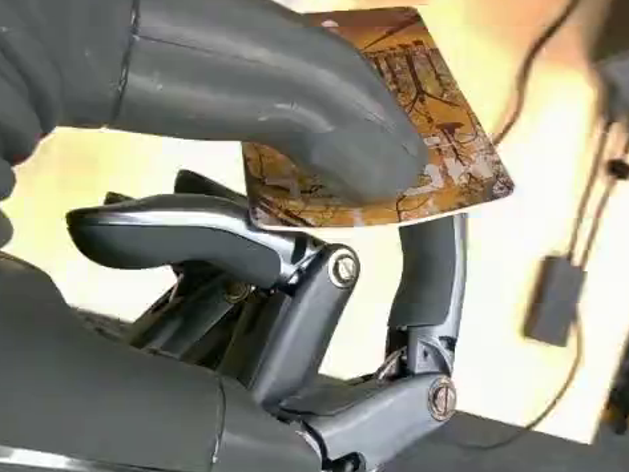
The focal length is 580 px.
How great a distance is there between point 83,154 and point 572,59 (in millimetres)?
361

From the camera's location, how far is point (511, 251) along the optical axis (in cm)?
43.1

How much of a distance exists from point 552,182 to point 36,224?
0.362 m

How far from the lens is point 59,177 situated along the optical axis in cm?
26.0

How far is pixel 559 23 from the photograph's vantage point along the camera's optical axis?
415mm

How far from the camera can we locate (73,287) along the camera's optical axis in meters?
0.268

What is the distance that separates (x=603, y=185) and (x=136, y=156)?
1.293ft

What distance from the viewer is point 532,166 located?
1.405 feet

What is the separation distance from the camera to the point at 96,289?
0.897 ft

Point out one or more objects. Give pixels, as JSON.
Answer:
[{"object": "card", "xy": [435, 141]}]

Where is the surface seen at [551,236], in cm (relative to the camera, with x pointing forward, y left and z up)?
(45.7, -19.7, 0.0)

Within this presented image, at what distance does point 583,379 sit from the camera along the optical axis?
20.44 inches

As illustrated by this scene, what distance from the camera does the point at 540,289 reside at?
1.497 feet

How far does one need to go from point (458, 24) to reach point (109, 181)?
0.751ft

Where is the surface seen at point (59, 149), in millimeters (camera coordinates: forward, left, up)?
(258, 103, 35)
